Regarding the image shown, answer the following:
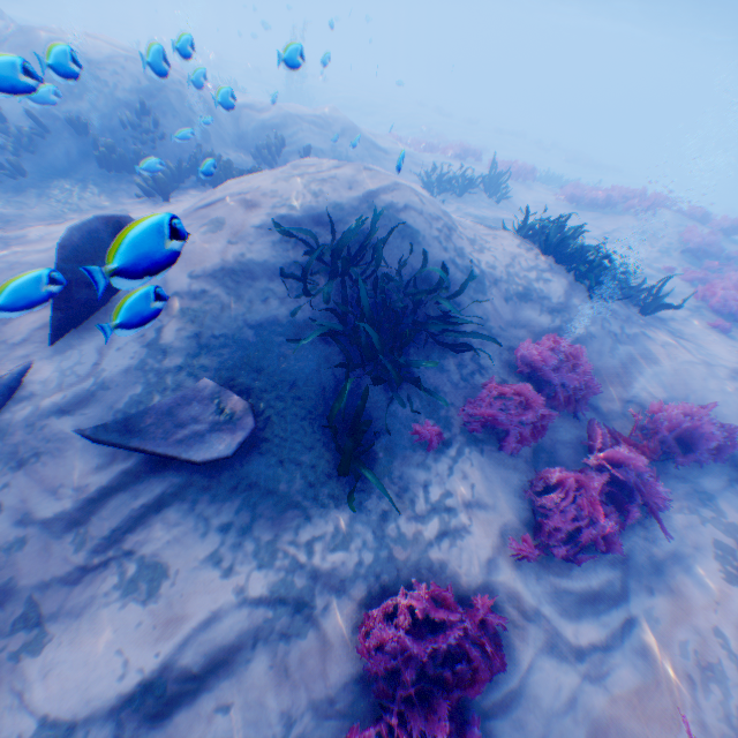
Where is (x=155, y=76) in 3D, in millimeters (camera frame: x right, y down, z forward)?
(-3188, -4357, 5500)

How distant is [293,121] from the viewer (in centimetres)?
1262

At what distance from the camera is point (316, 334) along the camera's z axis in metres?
5.00

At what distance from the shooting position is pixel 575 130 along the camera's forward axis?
6750 centimetres

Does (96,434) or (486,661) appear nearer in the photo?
(486,661)

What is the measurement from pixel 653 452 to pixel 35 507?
753 centimetres

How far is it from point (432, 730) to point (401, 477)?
208 centimetres

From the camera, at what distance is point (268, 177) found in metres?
6.32

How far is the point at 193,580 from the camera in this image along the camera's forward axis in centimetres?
339

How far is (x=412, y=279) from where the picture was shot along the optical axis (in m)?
5.73

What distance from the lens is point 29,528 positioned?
3455mm

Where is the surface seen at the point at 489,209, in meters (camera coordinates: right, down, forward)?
(4.42, -5.86, 13.55)

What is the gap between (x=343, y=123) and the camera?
13.7m

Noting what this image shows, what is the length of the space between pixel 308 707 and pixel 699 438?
598 cm

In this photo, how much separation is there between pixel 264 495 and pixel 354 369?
1936 millimetres

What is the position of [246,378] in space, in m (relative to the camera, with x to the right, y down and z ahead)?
(-1.50, 0.12, 4.52)

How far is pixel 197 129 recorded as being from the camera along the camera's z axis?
35.2ft

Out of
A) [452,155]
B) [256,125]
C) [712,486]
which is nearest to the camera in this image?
[712,486]

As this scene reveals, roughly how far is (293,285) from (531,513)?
434 centimetres

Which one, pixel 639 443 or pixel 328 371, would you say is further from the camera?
pixel 639 443

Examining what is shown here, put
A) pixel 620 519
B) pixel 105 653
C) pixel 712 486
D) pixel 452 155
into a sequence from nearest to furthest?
pixel 105 653
pixel 620 519
pixel 712 486
pixel 452 155

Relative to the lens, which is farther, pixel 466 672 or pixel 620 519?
pixel 620 519

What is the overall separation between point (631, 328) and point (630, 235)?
31.2 ft
